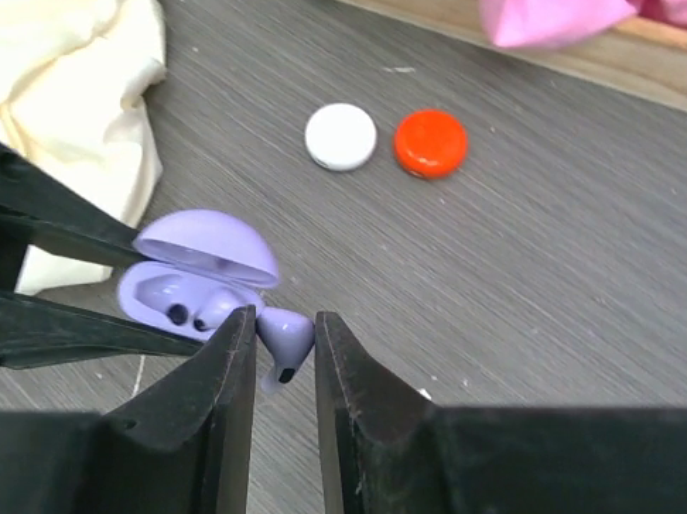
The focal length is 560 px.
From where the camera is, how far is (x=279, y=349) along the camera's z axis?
5.56 inches

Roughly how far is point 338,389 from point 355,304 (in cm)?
26.4

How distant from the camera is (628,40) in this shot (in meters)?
0.38

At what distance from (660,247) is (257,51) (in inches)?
12.44

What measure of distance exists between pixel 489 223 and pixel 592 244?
2.64 inches

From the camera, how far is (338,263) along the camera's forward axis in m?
0.36

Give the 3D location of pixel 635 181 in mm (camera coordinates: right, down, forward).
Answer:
(199, -52, 396)

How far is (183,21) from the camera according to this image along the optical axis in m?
0.43

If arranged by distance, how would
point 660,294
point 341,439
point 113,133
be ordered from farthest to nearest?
point 660,294, point 113,133, point 341,439

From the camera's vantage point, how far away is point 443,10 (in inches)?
16.45

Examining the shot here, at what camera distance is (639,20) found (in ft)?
1.24

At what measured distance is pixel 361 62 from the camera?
1.395ft

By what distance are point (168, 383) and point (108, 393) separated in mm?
269

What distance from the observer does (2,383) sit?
32.5 centimetres

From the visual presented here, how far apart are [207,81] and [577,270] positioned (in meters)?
0.29

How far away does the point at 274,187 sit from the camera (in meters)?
0.38

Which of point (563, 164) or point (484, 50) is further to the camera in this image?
point (484, 50)

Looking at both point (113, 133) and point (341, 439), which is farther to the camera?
point (113, 133)

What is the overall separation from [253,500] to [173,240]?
0.20 m

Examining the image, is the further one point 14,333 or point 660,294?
point 660,294

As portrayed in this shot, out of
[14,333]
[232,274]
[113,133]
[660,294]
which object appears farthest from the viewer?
[660,294]

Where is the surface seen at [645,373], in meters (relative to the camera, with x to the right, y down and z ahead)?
(0.180, 0.070, 0.347)

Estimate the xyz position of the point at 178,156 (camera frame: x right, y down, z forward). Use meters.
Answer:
(-0.118, -0.073, 0.389)
